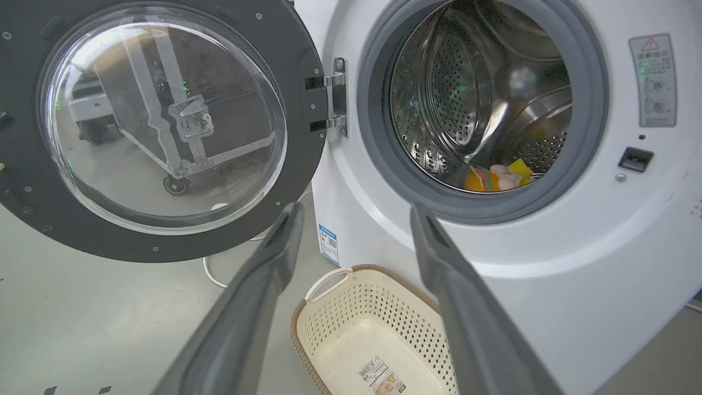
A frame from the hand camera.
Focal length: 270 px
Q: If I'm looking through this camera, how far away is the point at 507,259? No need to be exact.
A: Looks like 39 centimetres.
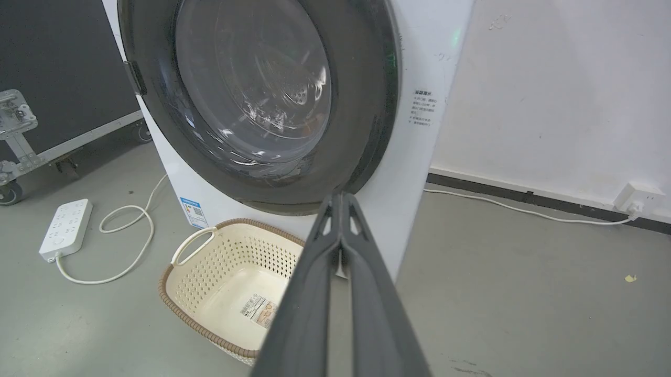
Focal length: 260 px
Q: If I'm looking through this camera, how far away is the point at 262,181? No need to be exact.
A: Looks like 49 centimetres.
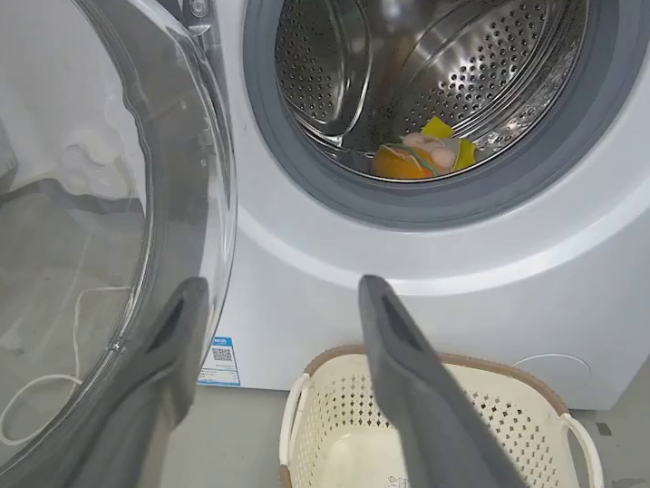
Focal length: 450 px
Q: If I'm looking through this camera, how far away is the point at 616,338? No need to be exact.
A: Looks like 54 centimetres.
